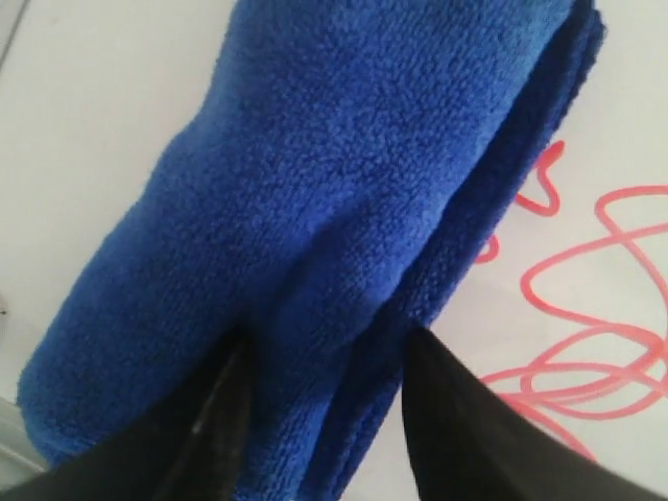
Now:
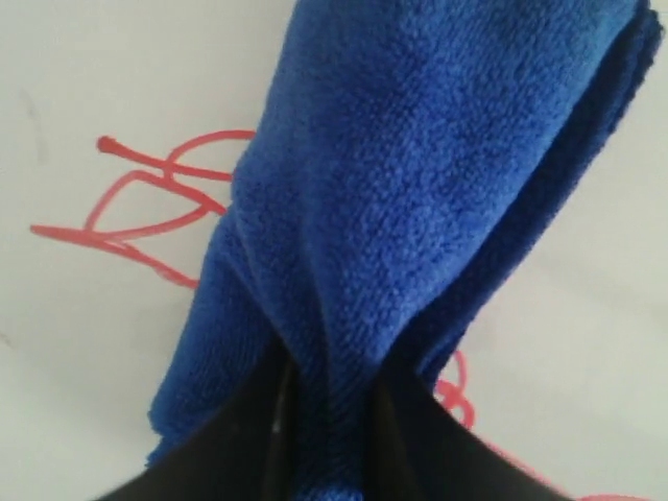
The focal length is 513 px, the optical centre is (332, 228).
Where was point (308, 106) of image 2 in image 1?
moved
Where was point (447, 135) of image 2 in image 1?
moved
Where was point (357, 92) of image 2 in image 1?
moved
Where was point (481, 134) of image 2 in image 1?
moved
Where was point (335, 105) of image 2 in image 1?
moved
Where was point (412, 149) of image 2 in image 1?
moved
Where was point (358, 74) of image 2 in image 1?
moved
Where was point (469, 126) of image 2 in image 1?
moved
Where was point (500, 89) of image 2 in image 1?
moved
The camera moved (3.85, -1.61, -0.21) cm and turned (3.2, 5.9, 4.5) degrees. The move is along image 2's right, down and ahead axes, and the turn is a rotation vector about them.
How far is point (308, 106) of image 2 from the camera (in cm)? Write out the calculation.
Match in image 1: it moved, so can't triangulate
Depth ≈ 9.5 cm
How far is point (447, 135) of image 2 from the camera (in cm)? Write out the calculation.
Match in image 1: it moved, so can't triangulate
Depth ≈ 9.2 cm
